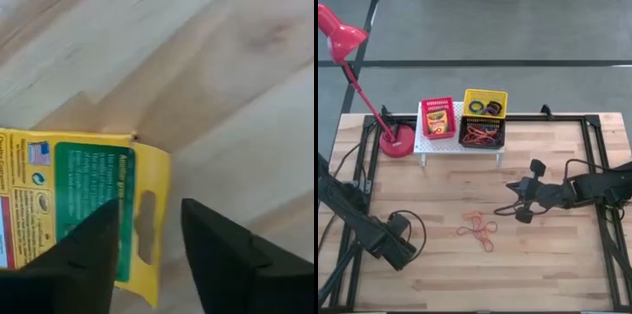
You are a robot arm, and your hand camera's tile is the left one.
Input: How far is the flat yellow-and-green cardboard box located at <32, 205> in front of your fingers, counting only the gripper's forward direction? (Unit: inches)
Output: 0.8 inches
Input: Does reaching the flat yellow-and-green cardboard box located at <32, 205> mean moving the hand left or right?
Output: left
